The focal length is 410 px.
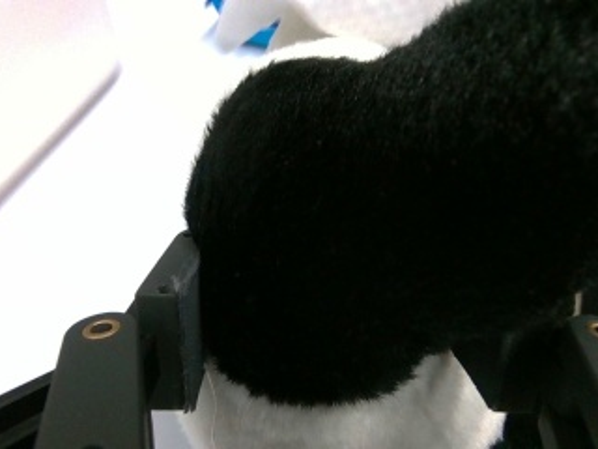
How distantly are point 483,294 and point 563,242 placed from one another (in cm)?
1.3

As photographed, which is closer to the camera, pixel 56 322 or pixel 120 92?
pixel 56 322

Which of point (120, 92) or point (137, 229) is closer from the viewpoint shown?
point (137, 229)

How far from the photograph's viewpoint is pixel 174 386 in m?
0.076

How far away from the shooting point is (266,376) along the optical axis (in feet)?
0.277

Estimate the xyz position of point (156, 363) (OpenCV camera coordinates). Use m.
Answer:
(-0.026, 0.025, 0.073)

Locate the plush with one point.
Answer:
(415, 216)

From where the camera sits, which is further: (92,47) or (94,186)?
(92,47)

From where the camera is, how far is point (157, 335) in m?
0.072

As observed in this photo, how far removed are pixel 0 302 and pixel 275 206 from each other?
199 millimetres

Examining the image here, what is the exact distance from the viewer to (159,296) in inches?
2.74

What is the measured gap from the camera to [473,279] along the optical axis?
6.2 centimetres

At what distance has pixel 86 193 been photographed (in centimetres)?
24.2

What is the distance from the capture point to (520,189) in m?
0.055

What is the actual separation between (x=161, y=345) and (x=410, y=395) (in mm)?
55

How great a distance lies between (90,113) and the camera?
0.925 ft

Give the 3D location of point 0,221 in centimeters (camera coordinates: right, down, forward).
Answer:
(-17.1, -0.2, 22.7)

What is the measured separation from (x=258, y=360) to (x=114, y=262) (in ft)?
0.535
